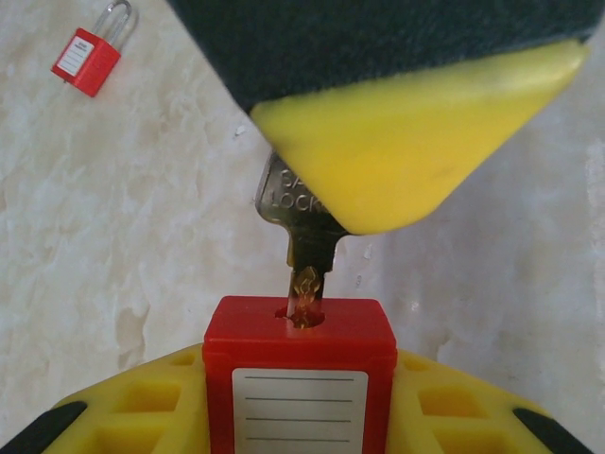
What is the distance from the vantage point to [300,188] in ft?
0.24

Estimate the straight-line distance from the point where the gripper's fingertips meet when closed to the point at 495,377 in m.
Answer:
0.13

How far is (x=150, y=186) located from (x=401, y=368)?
241mm

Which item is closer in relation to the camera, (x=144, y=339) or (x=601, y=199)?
(x=601, y=199)

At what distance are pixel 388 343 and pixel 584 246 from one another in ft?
0.53

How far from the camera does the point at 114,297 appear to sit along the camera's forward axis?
0.857 ft

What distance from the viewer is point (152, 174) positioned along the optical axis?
27.5 cm

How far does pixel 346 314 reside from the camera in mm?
80

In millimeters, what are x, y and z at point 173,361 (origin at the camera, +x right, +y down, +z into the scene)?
(-27, 29, 80)

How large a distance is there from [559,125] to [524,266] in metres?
0.08

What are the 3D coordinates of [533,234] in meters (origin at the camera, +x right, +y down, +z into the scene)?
(0.119, 0.002, 0.184)

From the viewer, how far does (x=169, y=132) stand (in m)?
0.28

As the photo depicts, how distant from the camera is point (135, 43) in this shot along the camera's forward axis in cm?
31.4

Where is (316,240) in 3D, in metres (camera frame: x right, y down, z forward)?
(0.004, 0.002, 0.075)

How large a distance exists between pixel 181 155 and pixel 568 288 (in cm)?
24.7

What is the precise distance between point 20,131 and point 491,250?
1.304ft

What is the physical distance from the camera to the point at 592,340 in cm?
16.7

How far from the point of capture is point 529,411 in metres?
0.06

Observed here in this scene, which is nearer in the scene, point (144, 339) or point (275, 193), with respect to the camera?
point (275, 193)

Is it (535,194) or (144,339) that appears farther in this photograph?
(144,339)

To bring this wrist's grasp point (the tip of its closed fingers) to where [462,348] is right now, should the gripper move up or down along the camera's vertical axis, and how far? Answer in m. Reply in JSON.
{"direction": "down", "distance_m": 0.025}

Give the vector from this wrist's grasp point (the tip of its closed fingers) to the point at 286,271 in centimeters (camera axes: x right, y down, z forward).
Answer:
(-0.6, -0.9, 12.9)

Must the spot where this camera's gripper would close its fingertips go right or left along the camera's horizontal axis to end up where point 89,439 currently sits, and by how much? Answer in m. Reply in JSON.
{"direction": "left", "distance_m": 0.033}

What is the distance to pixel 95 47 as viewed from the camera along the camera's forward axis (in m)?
0.30

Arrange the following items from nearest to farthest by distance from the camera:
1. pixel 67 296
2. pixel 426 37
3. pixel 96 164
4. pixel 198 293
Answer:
pixel 426 37 < pixel 198 293 < pixel 67 296 < pixel 96 164

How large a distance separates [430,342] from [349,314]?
0.421ft

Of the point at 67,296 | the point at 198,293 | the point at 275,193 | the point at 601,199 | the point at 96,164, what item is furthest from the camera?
the point at 96,164
